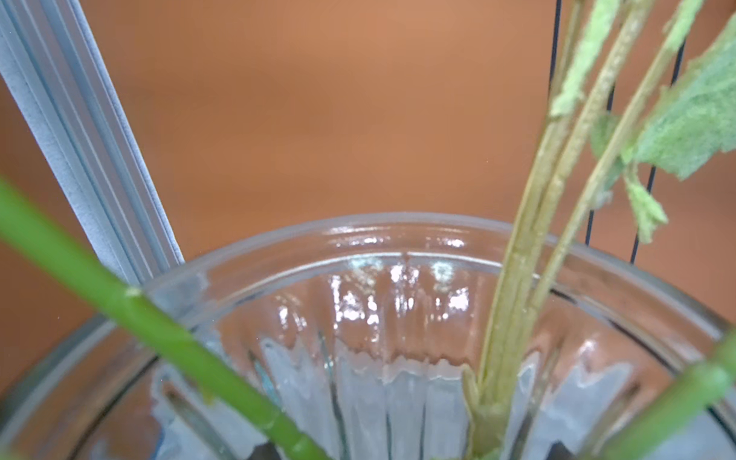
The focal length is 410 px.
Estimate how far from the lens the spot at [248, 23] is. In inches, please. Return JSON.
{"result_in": 11.2}

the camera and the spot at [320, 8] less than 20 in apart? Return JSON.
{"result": true}

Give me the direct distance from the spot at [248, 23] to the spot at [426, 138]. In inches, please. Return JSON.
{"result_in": 5.5}

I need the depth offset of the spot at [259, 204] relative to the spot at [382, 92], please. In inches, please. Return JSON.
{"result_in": 2.8}

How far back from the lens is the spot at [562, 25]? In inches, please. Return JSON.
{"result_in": 9.3}

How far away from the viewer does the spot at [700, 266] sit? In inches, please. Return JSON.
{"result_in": 11.1}

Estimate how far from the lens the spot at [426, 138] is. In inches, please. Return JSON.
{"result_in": 11.4}

